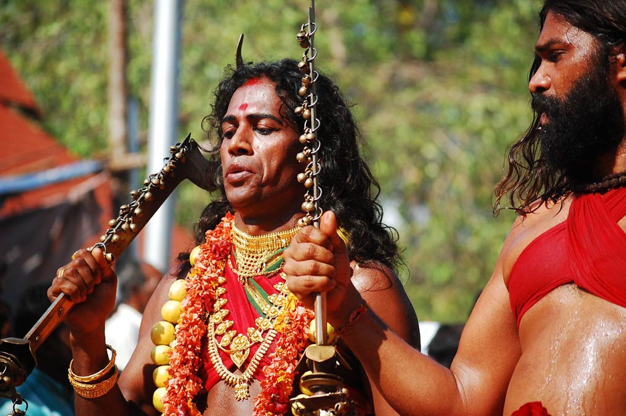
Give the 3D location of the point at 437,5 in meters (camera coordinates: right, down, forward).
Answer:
(2.34, -3.80, 31.83)

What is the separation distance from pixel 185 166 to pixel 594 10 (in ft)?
8.64

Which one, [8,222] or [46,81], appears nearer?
[8,222]

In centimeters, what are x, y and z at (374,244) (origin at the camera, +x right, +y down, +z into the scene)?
(25, 15, 680)

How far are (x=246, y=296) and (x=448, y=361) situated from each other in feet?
15.0

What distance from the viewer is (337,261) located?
518cm

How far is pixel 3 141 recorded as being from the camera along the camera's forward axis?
22859 millimetres

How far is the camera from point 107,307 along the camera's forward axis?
21.5 feet

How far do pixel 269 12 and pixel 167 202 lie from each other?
10.0 metres

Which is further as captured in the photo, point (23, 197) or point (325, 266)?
point (23, 197)

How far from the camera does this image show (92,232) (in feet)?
66.3

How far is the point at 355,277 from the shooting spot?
21.2 ft

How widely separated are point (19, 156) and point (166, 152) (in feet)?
20.2

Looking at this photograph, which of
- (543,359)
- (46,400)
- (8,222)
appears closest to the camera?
(543,359)

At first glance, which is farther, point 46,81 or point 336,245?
point 46,81

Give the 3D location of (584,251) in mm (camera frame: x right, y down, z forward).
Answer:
(809, 131, 5051)

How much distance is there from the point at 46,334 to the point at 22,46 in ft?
73.9

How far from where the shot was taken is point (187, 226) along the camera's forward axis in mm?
26734

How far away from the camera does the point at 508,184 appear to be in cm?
631

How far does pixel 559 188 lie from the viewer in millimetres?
5785

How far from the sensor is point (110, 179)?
20094 mm

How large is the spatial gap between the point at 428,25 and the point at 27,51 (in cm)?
767

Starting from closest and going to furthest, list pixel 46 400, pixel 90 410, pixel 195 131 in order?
pixel 90 410
pixel 46 400
pixel 195 131
